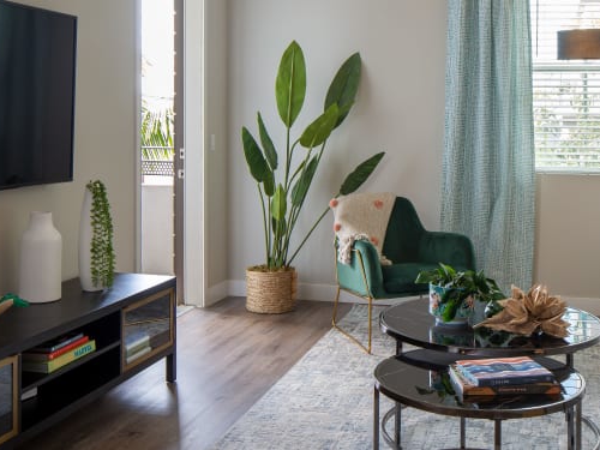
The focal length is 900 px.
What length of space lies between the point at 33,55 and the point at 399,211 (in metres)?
2.33

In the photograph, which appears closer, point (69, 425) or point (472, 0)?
point (69, 425)

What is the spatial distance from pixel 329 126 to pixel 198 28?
3.36 ft

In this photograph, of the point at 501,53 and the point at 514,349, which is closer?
the point at 514,349

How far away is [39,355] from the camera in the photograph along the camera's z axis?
3.25 meters

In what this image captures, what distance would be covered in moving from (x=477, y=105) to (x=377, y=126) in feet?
2.19

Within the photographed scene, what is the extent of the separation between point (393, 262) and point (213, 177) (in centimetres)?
136

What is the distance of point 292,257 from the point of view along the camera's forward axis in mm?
5831

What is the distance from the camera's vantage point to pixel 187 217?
226 inches

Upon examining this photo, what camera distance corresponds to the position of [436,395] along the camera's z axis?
255cm

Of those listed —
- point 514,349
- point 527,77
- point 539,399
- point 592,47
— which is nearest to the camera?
point 539,399

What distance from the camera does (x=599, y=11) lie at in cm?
526

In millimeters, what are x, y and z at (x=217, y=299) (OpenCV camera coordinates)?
(-523, 480, 5949)

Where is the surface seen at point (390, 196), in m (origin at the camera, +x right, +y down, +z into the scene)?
(0.53, -0.17, 5.28)

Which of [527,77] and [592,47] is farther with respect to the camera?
[527,77]

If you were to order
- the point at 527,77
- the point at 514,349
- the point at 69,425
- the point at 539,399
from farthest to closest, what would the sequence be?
the point at 527,77 > the point at 69,425 > the point at 514,349 > the point at 539,399

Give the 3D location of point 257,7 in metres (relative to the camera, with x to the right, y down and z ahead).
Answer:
(-0.27, -1.40, 5.92)

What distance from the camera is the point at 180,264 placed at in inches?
229

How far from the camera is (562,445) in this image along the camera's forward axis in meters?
3.19

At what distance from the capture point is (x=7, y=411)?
9.87 feet

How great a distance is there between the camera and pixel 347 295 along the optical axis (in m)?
5.91

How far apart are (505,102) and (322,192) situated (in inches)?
51.8

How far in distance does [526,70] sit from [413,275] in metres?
1.52
